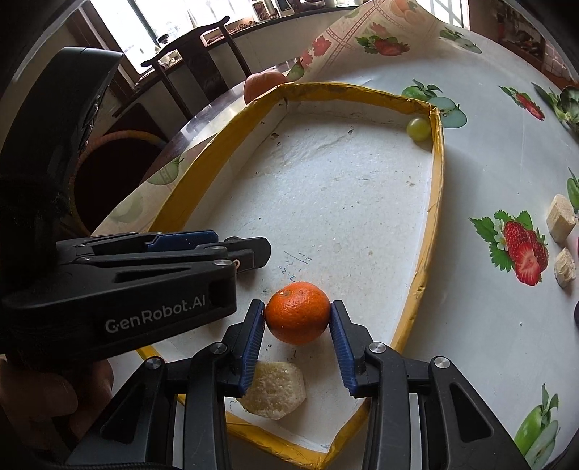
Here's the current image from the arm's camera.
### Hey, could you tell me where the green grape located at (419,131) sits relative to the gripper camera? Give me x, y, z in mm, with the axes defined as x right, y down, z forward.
(117, -111, 166)

